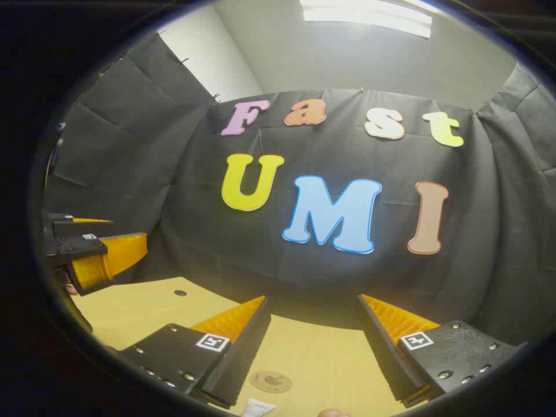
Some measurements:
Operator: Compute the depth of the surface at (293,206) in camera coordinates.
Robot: Approx. 75.8 cm.
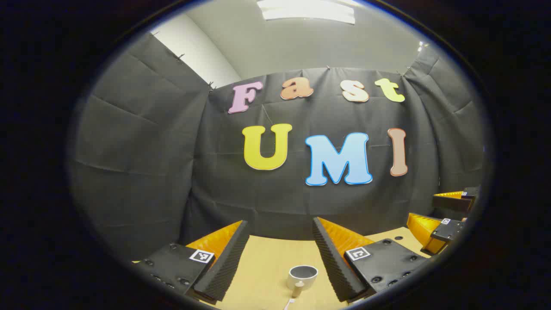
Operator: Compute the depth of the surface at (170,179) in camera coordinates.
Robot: Approx. 70.0 cm.
